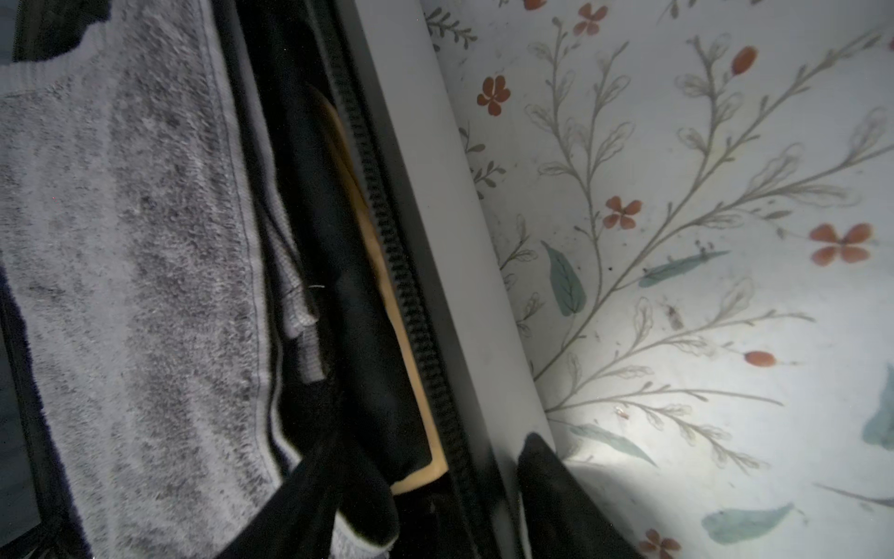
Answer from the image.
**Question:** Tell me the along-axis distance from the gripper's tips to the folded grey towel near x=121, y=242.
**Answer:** Looks like 5cm.

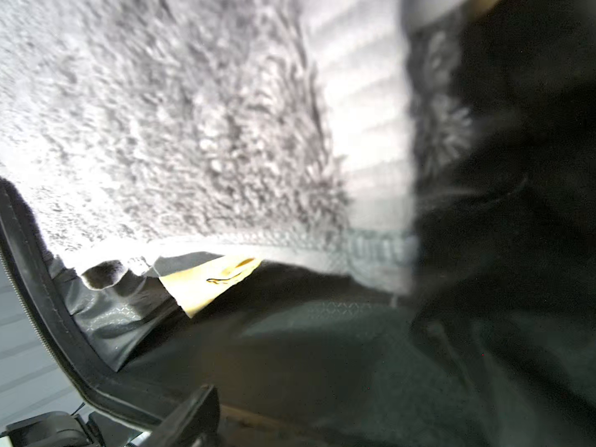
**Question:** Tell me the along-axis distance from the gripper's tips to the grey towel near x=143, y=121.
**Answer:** Looks like 1cm.

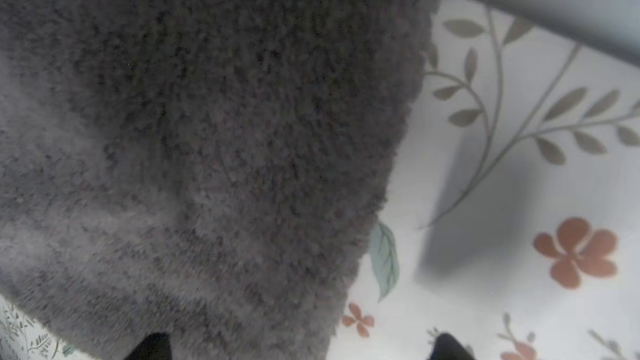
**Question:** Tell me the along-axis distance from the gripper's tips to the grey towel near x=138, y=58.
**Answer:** Looks like 3cm.

